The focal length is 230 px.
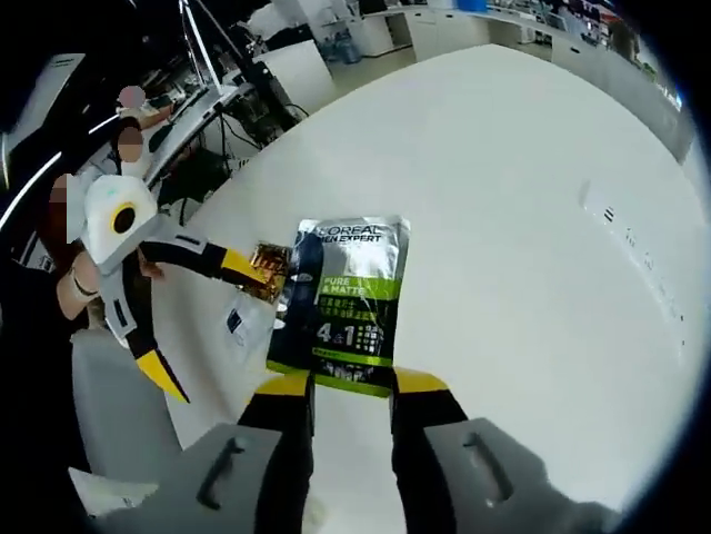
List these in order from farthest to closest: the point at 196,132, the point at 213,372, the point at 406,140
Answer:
the point at 196,132, the point at 406,140, the point at 213,372

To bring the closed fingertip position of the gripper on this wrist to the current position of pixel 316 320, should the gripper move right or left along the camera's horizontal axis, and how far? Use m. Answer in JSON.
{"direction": "left", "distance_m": 0.044}

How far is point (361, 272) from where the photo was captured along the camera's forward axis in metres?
0.202

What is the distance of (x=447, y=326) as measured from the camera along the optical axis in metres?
0.161

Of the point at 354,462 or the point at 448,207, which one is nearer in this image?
the point at 354,462

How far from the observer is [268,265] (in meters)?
0.243

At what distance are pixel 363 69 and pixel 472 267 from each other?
3032 mm

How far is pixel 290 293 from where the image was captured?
0.714 feet

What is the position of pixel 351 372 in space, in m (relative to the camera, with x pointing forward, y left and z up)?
(0.169, 0.002, -0.082)

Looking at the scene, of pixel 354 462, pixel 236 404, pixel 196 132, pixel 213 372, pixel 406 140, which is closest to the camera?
pixel 354 462

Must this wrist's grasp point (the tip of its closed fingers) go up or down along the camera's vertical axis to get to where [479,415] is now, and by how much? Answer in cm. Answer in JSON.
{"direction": "down", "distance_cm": 5.0}

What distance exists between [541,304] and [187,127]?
1.802ft

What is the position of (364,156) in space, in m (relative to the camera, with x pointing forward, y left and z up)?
(0.268, -0.014, 0.137)

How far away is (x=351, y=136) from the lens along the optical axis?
0.974 feet

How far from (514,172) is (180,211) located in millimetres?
832

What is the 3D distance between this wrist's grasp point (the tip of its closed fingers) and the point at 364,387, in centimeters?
4.9

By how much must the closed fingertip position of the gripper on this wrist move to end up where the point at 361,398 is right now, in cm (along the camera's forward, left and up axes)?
(3.1, 0.5, -4.5)

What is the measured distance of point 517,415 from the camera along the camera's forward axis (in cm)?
11.3

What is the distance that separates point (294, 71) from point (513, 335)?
1.978 m

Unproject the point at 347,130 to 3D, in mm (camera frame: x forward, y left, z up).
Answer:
(308, 10, 203)

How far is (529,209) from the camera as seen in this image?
0.172 m

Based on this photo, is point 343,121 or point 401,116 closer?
point 401,116

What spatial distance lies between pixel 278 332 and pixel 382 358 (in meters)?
0.100

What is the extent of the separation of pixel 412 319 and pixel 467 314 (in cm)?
4.2

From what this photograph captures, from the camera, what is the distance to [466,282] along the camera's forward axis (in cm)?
16.9

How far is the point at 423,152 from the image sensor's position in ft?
0.790
